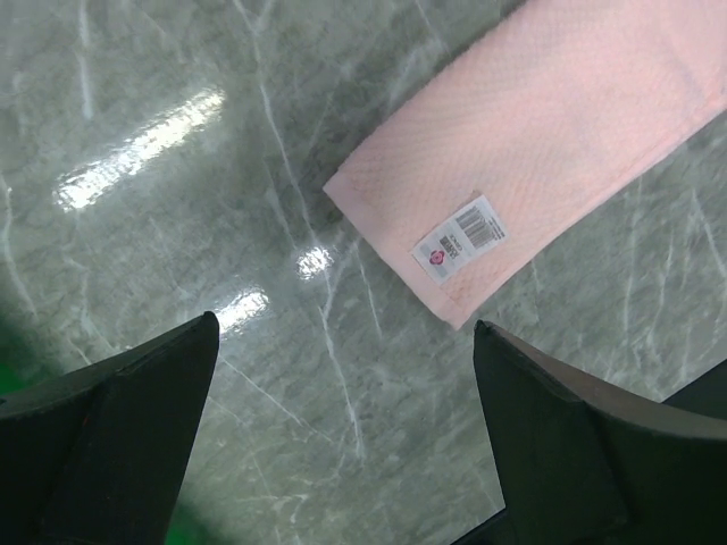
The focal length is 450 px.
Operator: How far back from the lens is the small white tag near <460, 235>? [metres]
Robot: It's about 0.252 metres away.
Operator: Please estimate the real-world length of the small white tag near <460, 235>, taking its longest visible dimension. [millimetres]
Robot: About 51 millimetres, I think.
